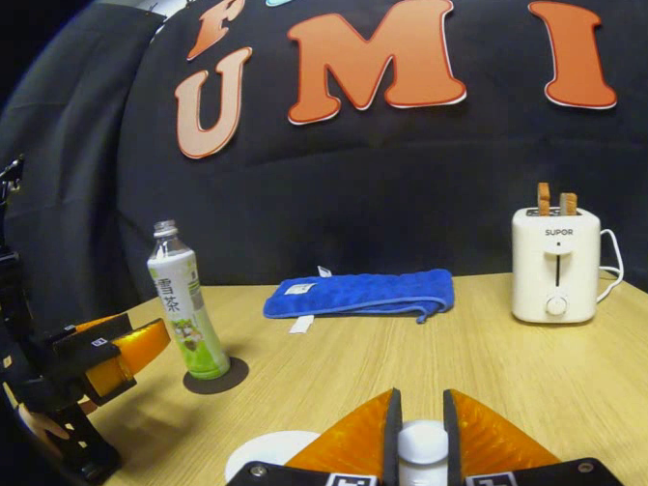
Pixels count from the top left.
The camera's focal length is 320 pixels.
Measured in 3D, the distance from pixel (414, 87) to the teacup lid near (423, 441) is 25.0 in.
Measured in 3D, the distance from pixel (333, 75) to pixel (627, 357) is 29.5 in.
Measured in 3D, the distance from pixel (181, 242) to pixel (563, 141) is 26.6 in.
